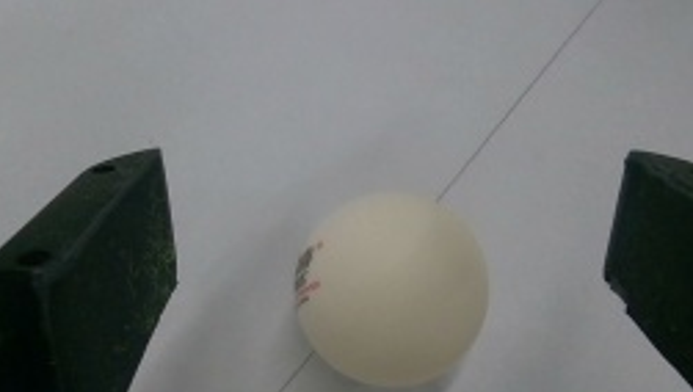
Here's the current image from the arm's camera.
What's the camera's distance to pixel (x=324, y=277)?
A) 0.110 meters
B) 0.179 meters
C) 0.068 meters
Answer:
A
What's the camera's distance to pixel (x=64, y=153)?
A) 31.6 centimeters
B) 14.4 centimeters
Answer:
B
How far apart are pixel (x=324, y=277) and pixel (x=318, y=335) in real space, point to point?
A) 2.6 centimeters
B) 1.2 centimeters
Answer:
B
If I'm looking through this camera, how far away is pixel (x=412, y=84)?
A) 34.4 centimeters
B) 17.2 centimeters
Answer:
B
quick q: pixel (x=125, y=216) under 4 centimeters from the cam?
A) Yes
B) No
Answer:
B
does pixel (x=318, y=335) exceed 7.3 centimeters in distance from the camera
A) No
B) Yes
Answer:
B
